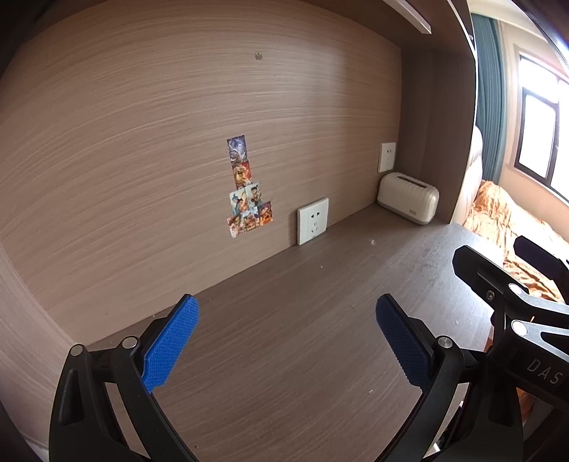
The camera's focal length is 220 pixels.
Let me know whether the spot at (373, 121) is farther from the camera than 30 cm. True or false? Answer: True
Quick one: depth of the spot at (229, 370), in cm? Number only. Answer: 26
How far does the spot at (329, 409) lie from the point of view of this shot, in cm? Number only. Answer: 21
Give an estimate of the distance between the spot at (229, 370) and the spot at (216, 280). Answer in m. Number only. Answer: 0.18
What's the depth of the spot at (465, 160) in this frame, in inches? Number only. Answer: 16
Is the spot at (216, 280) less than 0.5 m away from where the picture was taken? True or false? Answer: True
